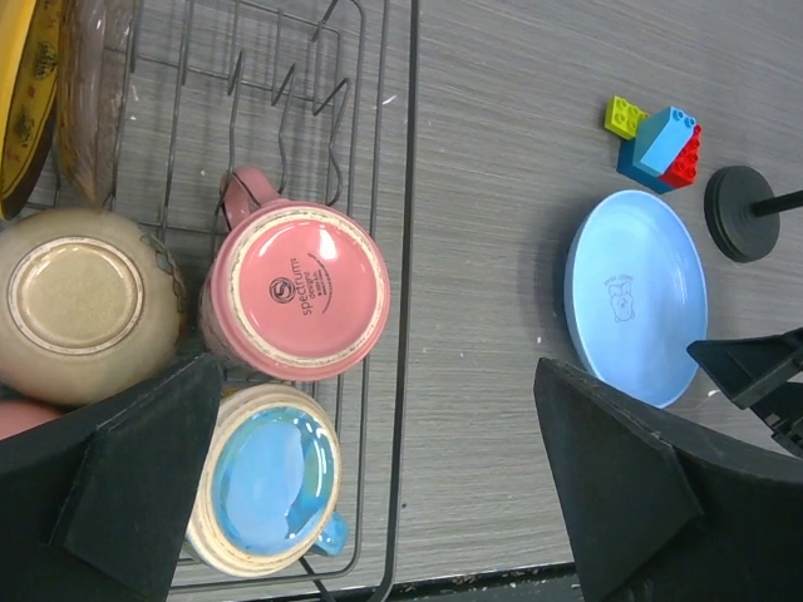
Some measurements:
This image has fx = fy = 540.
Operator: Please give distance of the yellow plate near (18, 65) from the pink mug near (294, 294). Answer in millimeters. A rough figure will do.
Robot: 145
